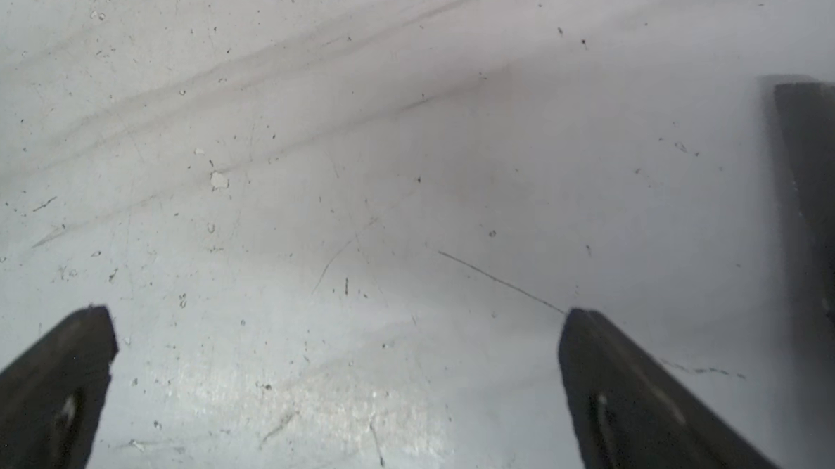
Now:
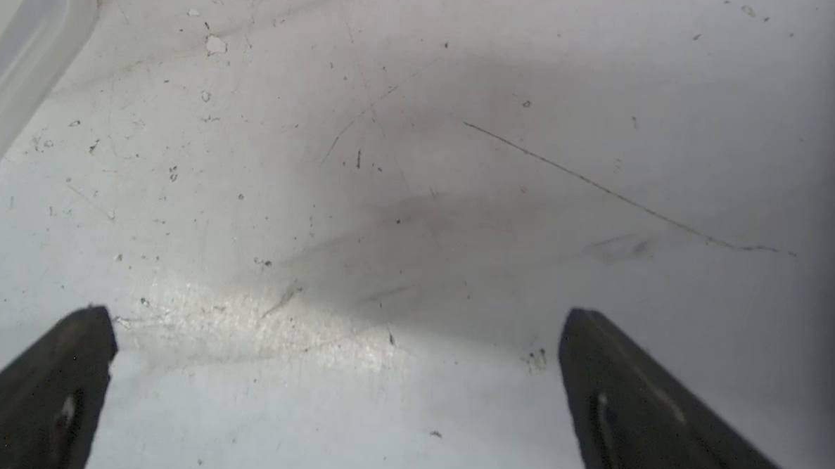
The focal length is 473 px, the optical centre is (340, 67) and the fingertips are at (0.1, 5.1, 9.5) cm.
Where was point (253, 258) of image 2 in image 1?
[254, 382]
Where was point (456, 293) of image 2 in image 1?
[439, 415]
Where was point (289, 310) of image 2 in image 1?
[288, 433]
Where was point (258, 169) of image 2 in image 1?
[257, 296]
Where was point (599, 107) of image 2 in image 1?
[557, 236]
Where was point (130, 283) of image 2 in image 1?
[144, 406]
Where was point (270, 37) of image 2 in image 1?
[266, 173]
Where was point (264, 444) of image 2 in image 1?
out of view
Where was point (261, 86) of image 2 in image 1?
[259, 218]
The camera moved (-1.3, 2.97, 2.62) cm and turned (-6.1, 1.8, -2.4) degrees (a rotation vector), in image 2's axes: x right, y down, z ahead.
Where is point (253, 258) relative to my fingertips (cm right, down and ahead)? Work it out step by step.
Match in image 1: (254, 382)
Lens distortion: small, but non-square pixels can throw off triangulation
Depth ≈ 16.8 cm
Right of the camera ≈ -3.1 cm
Down from the camera ≈ 6.3 cm
Offset = (right, down, depth) - fingertips = (-3.1, 6.3, 16.8) - (0.1, 5.1, 9.5) = (-3.2, 1.2, 7.3) cm
Between the fingers? no
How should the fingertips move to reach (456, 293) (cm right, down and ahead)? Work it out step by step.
Match in image 1: (439, 415)
Lens distortion: small
Corrected for the turn = (439, 415) rotated by (6.1, -1.8, 2.4) degrees = (405, 344)
Disparity in x = 405 - 456 = -51 px
Pixels from centre = 405 - 340 = 65 px
Depth = (focal length × move right - pixels from centre × move ahead) / disparity = (473 × (-1.3) - 65 × 2.62) / (-51) = (-614.9 - 170.3) / (-51) = -785.2 / (-51) = 15.4 cm
Right of the camera ≈ 3.8 cm
Down from the camera ≈ 6.9 cm
Offset = (right, down, depth) - fingertips = (3.8, 6.9, 15.4) - (0.1, 5.1, 9.5) = (3.7, 1.8, 5.9) cm
Between the fingers? no
